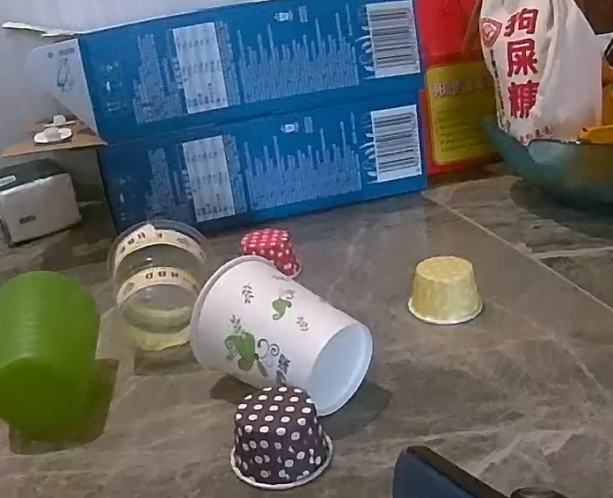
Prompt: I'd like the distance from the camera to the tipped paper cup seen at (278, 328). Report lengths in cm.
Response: approximately 32.3 cm

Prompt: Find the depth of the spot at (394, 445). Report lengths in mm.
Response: approximately 308 mm

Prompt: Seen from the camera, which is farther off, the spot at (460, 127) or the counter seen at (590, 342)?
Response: the spot at (460, 127)

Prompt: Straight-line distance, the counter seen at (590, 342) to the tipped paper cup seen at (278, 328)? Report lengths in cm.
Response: approximately 19.2 cm

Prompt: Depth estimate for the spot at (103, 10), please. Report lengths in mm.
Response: approximately 752 mm

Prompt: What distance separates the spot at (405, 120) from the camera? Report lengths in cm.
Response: approximately 62.5 cm

